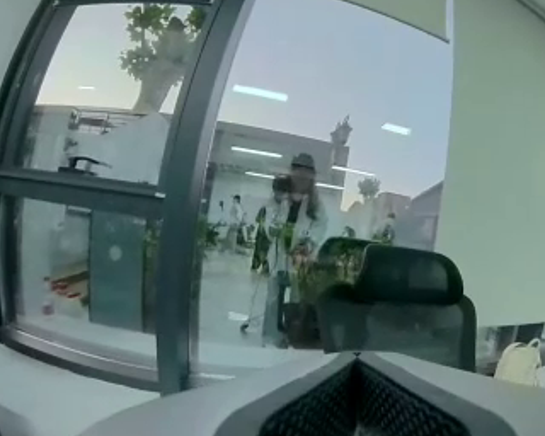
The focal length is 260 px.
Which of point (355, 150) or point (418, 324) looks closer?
point (418, 324)

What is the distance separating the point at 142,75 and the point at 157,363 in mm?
987

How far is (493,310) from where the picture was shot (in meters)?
0.75

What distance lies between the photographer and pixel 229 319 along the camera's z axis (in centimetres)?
92.1

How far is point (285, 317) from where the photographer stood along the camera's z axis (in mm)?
900

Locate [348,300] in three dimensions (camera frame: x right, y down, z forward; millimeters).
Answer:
(197, 226, 654)

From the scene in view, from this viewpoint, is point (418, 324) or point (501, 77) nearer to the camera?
point (418, 324)

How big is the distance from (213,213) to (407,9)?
1.09 metres

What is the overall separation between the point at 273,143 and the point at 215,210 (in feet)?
0.96

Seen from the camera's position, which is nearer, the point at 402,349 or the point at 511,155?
the point at 402,349

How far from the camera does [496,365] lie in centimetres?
88.1

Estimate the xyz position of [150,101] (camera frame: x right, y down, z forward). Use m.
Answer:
(-0.440, -0.398, 0.878)

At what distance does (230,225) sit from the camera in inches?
35.28

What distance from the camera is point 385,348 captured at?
593 millimetres

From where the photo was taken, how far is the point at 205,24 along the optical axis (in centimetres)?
83.9

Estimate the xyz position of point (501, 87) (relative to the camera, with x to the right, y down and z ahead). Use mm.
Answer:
(955, -610, 764)

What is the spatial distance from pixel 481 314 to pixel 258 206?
0.96 m

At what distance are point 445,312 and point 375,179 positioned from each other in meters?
0.51

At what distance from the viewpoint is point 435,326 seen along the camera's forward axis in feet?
2.03

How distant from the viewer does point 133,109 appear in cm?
88.4

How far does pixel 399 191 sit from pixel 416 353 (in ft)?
1.78
